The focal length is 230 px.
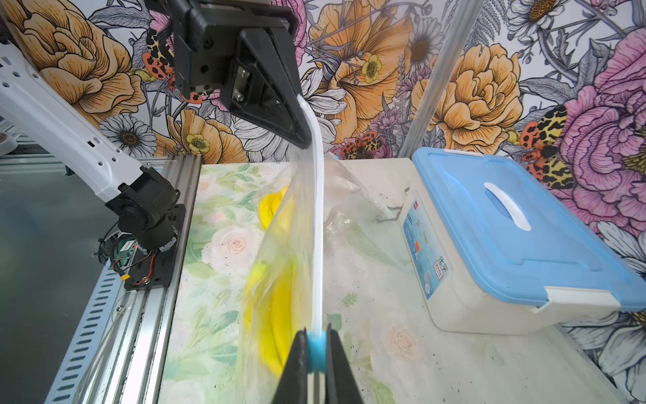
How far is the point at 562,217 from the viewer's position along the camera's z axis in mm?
386

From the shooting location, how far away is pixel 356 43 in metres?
0.579

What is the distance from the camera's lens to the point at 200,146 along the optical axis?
656 millimetres

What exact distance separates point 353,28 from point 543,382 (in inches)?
30.14

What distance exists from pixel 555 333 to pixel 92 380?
0.789m

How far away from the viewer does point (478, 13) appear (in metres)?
0.562

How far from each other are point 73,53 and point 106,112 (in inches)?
4.57

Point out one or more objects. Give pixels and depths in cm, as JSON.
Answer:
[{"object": "little blue slider", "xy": [317, 349], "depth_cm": 8.6}]

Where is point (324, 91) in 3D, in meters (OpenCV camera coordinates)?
(0.021, -0.314, 0.638)

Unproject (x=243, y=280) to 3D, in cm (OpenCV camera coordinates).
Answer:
(-14.0, 12.3, 43.2)

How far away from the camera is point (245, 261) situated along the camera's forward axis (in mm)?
458

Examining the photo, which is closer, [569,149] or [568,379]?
[568,379]

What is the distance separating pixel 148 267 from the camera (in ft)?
1.351

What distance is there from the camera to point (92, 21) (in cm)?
45.2

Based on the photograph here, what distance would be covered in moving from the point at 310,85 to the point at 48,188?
672 millimetres

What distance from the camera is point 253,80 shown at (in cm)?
18.5

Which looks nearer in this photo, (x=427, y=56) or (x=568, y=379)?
(x=568, y=379)

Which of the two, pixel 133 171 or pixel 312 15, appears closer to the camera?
pixel 133 171
